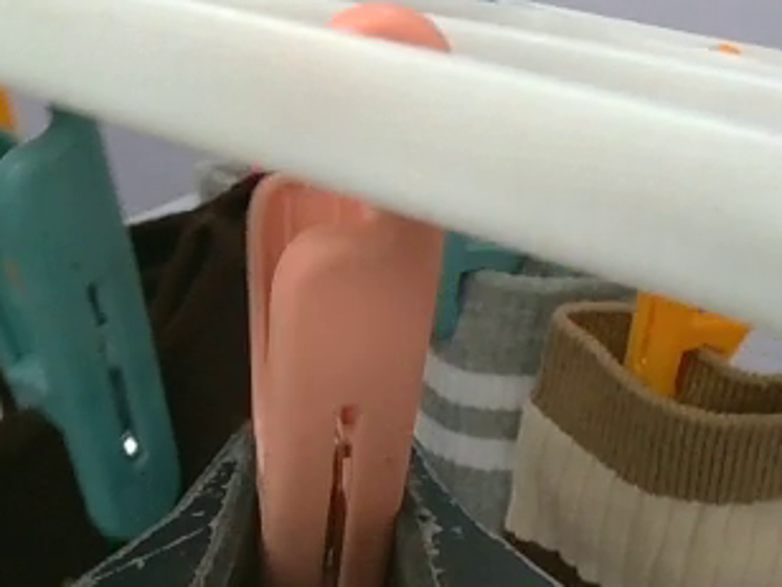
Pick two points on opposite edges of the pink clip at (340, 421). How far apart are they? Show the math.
Real size: about 1.8 cm
Opposite edges: (255, 421), (415, 421)
Size in the image = 415 - 255 = 160 px
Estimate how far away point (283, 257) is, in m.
0.10
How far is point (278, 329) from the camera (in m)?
0.10
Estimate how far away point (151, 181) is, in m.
0.83
